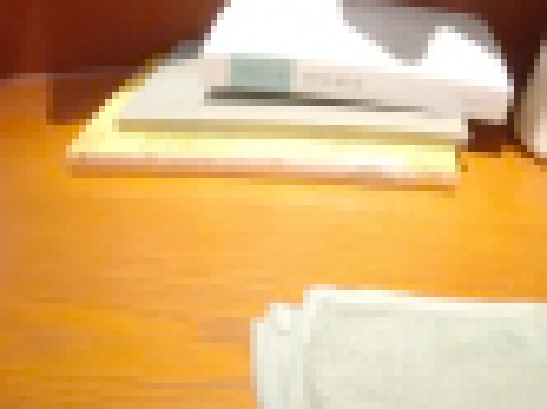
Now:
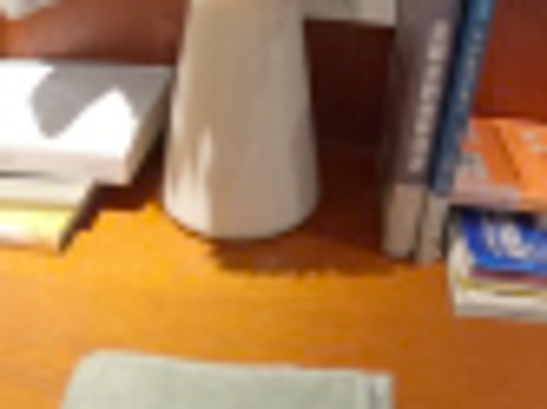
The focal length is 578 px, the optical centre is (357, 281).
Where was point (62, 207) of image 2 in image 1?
[445, 141]
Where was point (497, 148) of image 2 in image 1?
out of view
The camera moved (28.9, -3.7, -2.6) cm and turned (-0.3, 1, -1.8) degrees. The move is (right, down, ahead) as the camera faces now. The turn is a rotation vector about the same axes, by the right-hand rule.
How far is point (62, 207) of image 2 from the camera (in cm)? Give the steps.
Same point in image 1: (445, 141)
Lens distortion: too large to triangulate
Depth ≈ 41.5 cm
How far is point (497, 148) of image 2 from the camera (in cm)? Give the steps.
Same point in image 1: out of view, so can't triangulate
Depth ≈ 49.4 cm
